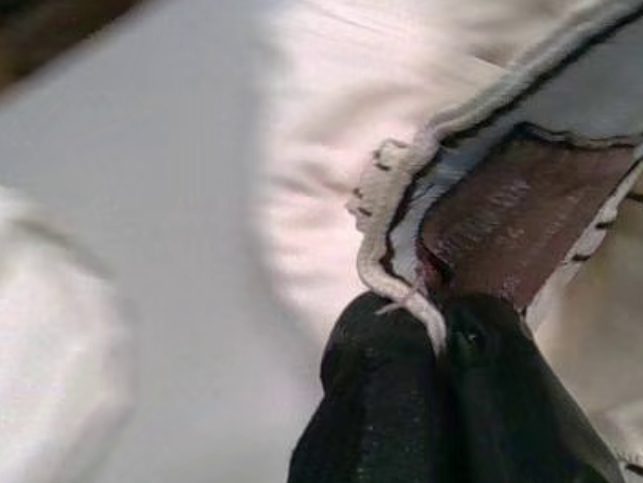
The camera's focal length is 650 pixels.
Please report the distance between the lens and the spot at column 2, row 283. Use centimeters. Return JSON. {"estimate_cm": 28.8}
For the waistband at column 501, row 208 and the spot at column 602, row 463, which is farther from the camera? Return JSON. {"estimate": "waistband at column 501, row 208"}
how much farther is the spot at column 16, row 285 compared to the spot at column 607, row 127
Use centimeters. Return JSON. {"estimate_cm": 20.7}
